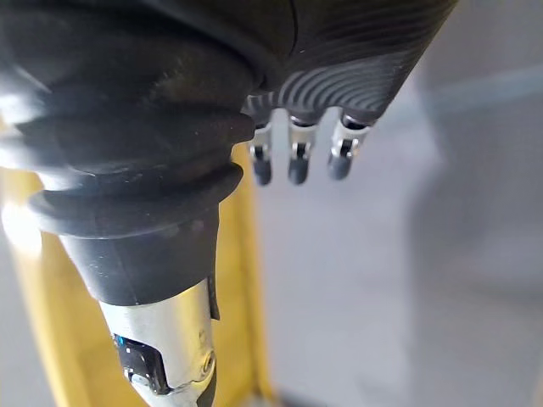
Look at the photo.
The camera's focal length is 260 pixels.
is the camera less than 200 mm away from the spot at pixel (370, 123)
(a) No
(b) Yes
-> b
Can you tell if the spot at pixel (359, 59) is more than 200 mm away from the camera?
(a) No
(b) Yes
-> a
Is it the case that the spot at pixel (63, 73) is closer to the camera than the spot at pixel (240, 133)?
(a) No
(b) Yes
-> b
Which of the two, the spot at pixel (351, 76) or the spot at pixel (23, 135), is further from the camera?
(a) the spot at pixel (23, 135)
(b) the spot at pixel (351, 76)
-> b
